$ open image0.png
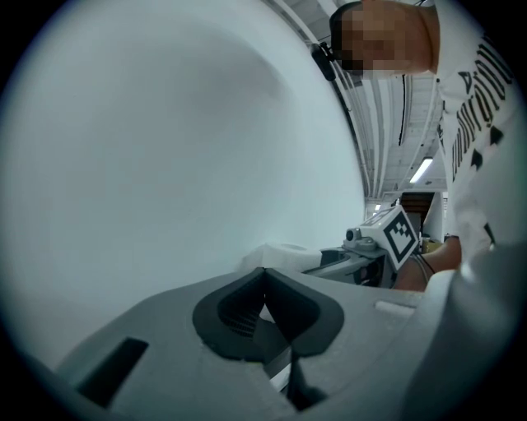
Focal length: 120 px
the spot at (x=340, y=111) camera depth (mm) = 928
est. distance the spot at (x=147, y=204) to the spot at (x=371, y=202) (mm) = 5521
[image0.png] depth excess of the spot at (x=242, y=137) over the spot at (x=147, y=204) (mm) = 84
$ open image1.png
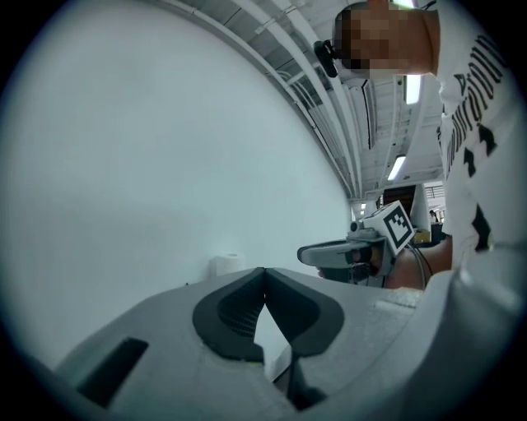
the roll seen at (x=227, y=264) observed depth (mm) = 332
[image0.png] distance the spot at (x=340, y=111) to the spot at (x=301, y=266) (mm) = 1482
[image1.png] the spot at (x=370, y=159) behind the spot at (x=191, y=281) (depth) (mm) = 2008
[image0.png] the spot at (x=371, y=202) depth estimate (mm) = 3784
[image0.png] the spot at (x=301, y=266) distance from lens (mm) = 146
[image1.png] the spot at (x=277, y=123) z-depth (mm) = 797
